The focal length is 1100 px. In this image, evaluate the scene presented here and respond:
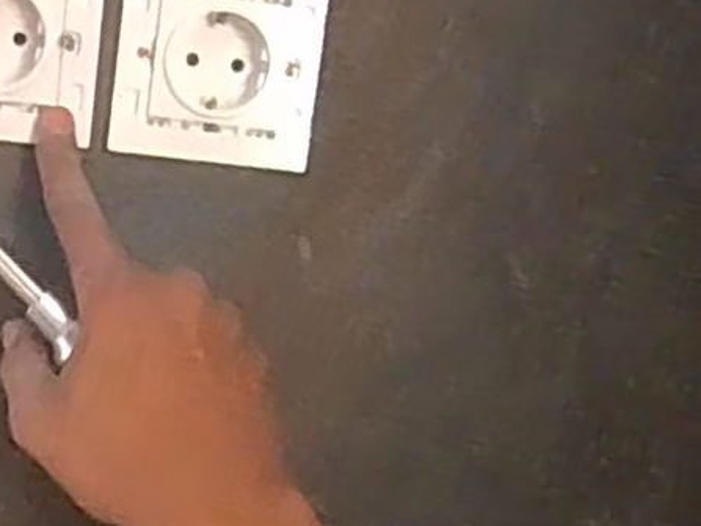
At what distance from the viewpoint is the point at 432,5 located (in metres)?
0.47

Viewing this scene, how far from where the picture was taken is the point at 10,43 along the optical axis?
431mm

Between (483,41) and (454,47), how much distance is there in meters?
0.01

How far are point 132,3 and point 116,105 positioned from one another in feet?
0.13

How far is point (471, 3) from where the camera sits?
47.1cm

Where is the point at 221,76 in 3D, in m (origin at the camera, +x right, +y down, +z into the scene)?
(-0.054, -0.078, 0.455)

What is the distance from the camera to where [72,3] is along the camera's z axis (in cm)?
42.2

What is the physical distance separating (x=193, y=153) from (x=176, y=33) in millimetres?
49

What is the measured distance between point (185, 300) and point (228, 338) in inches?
0.90

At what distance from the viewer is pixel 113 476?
358mm

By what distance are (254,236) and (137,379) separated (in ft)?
0.35

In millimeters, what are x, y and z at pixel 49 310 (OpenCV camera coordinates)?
(-112, 18, 398)

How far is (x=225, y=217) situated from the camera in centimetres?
45.6

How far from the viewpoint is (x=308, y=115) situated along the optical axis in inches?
17.97

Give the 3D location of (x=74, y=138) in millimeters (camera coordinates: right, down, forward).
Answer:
(-110, -50, 429)

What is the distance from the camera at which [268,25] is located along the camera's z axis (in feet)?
1.47

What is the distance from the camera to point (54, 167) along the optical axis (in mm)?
414
